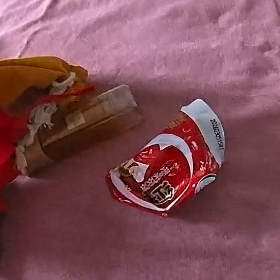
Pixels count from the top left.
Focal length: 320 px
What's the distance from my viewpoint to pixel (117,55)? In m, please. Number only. 0.313
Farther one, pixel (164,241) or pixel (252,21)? pixel (252,21)
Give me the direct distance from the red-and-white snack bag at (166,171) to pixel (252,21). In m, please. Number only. 0.198
